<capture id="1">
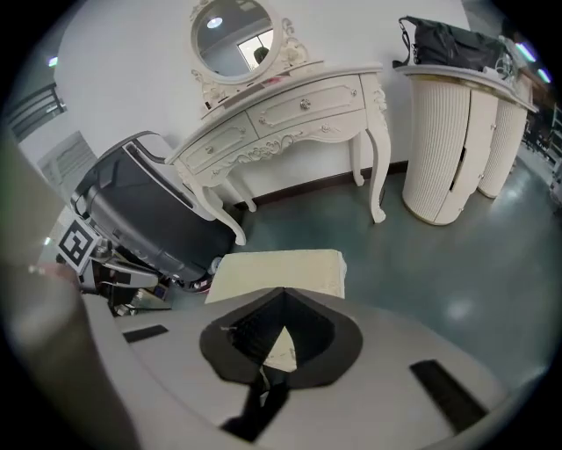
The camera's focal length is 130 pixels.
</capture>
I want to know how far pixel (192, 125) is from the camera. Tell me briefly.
Estimated at 69.9 centimeters.

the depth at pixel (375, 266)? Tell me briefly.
Depth: 57.8 centimeters.

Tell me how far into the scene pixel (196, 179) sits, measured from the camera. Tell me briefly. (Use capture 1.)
Roughly 58.6 centimeters.

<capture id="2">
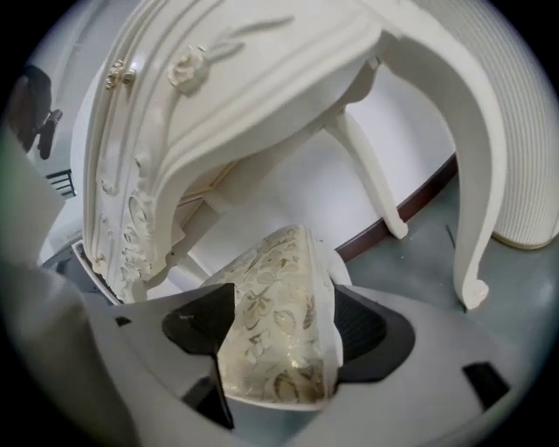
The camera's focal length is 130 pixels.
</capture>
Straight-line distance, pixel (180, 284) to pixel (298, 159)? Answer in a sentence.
The distance is about 94.9 centimeters.

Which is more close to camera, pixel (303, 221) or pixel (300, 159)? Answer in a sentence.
Pixel (300, 159) is in front.

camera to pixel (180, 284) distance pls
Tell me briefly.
About 65.7 centimeters.

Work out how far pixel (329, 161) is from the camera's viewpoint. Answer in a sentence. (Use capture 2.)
Pixel (329, 161) sits about 44.5 centimeters away.

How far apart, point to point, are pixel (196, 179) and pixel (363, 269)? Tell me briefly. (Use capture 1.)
Roughly 97.0 centimeters in a straight line.

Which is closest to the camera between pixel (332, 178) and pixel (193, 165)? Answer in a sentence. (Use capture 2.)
Pixel (193, 165) is nearer.

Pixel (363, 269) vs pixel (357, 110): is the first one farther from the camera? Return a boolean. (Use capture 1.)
True

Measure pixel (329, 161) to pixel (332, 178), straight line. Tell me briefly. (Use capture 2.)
approx 6.6 centimeters

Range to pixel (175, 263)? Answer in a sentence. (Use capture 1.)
It's 64.9 centimeters away.

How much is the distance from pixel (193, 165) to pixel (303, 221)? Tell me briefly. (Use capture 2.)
Around 49.2 centimeters.

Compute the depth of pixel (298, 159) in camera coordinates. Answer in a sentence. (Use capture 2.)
I'd estimate 44.9 centimeters.

